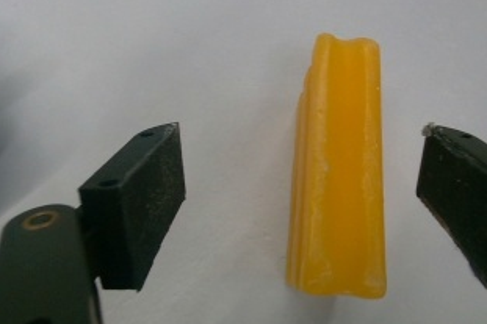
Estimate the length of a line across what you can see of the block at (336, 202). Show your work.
Real span: about 10.5 cm
Opposite edges: (336, 38), (336, 295)
Apparent span = 295 - 38 = 257 px
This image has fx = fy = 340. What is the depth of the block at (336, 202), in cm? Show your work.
Depth = focal length * real span / apparent span = 340 * 10.5 / 257 = 13.9 cm
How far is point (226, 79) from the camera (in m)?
0.22
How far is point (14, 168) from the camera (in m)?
0.19
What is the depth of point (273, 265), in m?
0.18
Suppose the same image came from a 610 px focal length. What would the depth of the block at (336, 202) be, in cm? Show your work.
Depth = focal length * real span / apparent span = 610 * 10.5 / 257 = 24.9 cm
